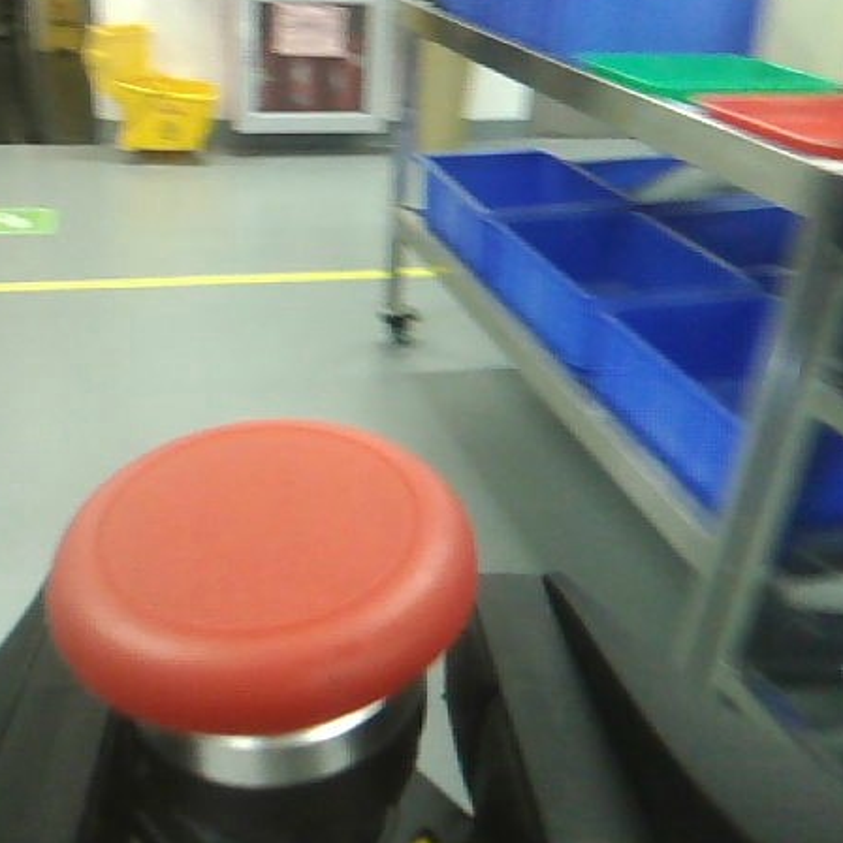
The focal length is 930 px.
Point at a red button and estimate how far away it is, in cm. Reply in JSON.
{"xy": [264, 561], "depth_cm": 8.6}
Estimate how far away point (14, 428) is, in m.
2.143
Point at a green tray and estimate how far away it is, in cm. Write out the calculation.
Position in the image: (687, 70)
Edges: (604, 78), (825, 78)
Apparent size = 825 - 604 = 221 px
Actual size ≈ 36.6 cm
Distance = focal length × actual size / apparent size = 930 × 36.6 / 221 = 154.0 cm
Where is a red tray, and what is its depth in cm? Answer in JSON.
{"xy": [819, 121], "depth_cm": 112.9}
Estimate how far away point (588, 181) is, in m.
2.200
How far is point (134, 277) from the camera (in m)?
2.972
